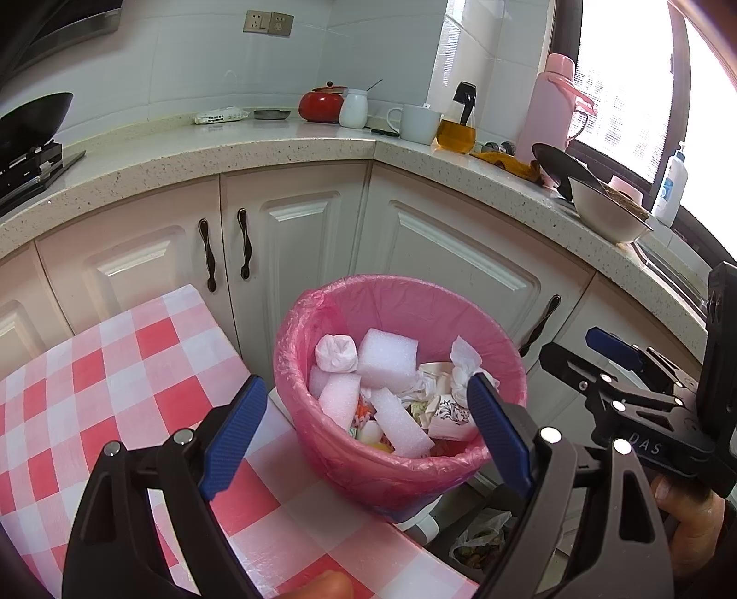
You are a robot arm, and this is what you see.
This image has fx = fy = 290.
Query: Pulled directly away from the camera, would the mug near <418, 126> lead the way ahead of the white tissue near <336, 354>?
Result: yes
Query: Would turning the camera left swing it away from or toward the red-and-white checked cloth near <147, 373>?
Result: toward
